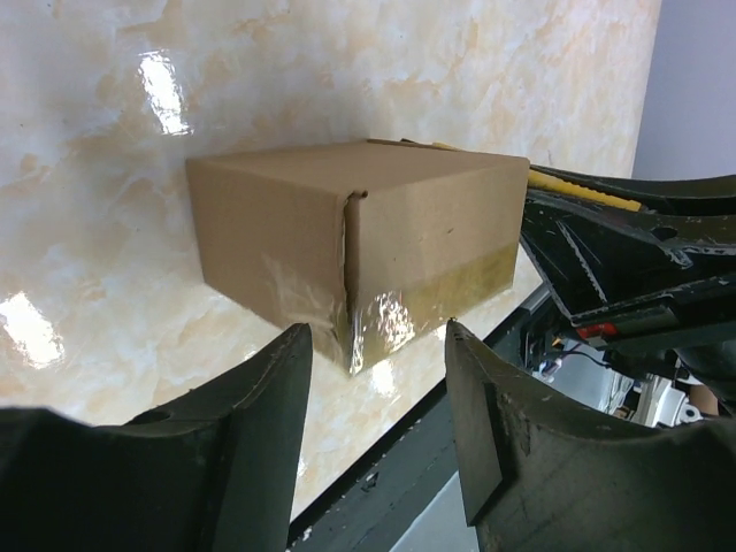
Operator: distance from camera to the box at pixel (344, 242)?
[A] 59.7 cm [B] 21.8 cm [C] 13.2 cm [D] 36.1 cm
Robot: [C] 13.2 cm
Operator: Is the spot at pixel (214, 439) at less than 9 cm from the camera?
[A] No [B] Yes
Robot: [B] Yes
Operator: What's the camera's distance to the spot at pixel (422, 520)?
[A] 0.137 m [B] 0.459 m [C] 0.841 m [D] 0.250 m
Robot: [B] 0.459 m
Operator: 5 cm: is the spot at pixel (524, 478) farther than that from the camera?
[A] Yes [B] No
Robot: [A] Yes
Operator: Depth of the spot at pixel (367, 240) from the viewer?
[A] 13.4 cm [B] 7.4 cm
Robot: [A] 13.4 cm
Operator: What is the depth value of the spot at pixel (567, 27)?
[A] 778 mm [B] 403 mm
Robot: [B] 403 mm
